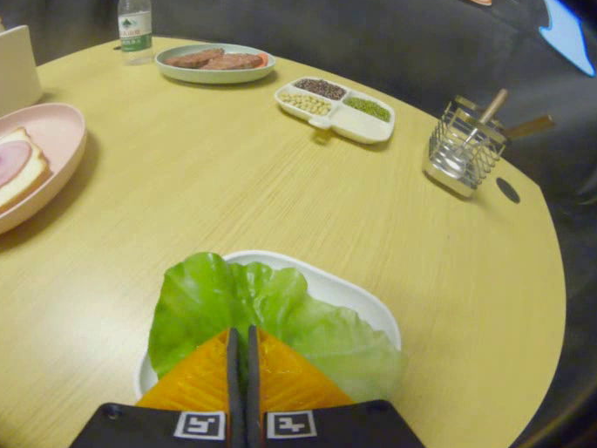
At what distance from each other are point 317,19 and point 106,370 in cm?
73.7

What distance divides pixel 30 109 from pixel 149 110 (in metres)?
0.161

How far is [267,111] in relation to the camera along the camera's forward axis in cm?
34.3

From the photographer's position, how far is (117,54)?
0.441 metres

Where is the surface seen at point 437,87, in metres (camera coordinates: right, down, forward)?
(0.311, -0.322, 0.487)

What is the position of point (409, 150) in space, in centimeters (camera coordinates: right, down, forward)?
(15.5, -11.3, 36.1)

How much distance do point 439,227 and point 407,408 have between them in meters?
0.202

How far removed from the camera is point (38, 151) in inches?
6.89

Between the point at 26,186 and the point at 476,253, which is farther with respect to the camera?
the point at 476,253

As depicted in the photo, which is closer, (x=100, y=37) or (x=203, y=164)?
(x=203, y=164)

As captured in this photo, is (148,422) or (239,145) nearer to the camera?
(148,422)

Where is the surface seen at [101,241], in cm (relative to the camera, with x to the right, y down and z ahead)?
(-14.3, 1.6, 17.3)

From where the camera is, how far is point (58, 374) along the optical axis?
103 millimetres

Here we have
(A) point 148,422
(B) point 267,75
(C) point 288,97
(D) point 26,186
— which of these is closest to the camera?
(A) point 148,422

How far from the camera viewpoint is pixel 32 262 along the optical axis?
141 millimetres

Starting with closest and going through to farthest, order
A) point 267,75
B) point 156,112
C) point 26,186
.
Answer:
point 26,186, point 156,112, point 267,75

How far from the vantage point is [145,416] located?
56mm

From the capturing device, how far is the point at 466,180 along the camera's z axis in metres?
0.299

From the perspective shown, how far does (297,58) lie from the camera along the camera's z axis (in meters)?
0.580

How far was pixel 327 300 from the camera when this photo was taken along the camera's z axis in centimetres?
18.9

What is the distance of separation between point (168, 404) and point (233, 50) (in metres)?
0.610

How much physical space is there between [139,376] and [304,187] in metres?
0.218

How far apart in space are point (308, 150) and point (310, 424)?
0.287 m
